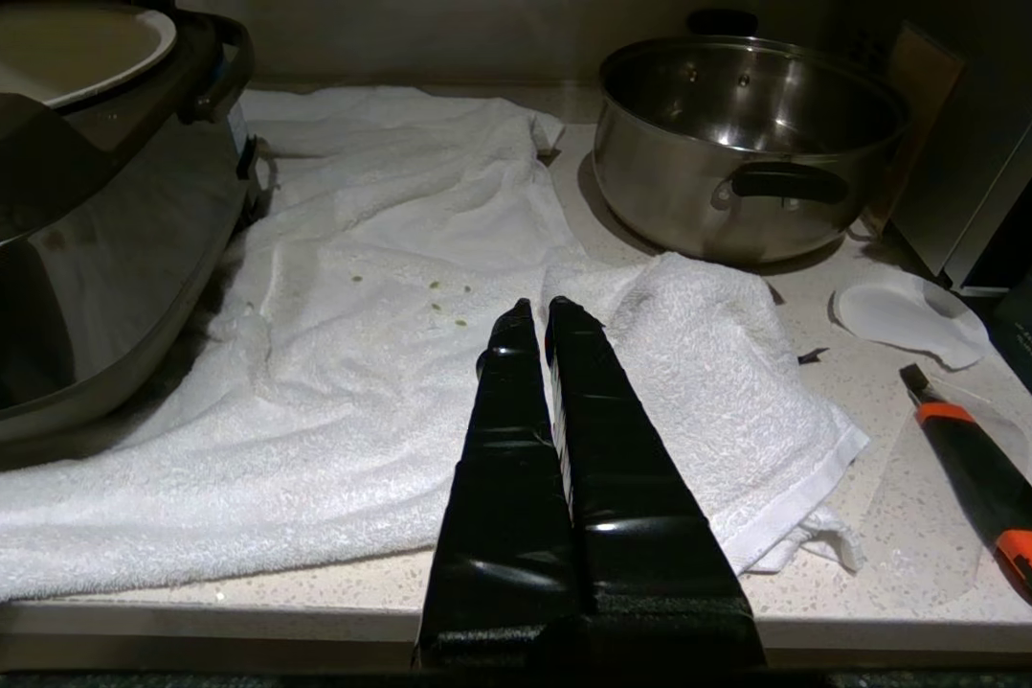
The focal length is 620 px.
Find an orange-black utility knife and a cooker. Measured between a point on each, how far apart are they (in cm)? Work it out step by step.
Orange-black utility knife: at (1002, 498), depth: about 35.5 cm
Cooker: at (30, 249), depth: about 27.3 cm
Gap across the image: about 51.2 cm
Depth gap = 35.5 - 27.3 = 8.2 cm
Total distance = sqrt(gap across the image^2 + depth gap^2) = sqrt(51.2^2 + 8.2^2) = 51.9 cm
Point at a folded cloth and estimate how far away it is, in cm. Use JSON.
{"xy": [728, 383], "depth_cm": 34.7}
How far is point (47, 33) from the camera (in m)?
0.470
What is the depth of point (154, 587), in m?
0.311
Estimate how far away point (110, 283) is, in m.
0.315
